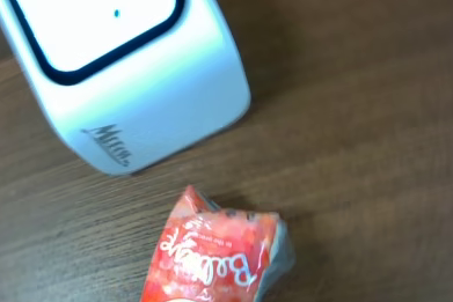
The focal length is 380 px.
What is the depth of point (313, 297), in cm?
17.6
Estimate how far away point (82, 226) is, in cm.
22.0
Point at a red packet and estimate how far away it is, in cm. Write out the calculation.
Position in the image: (223, 256)
Edge pixels: (154, 255), (261, 298)
Apparent size = √((261 - 154)² + (298 - 255)²) = 115 px
Real size ≈ 4.8 cm
Distance = focal length · real size / apparent size = 380 · 4.8 / 115 = 15.9 cm
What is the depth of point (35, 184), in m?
0.237
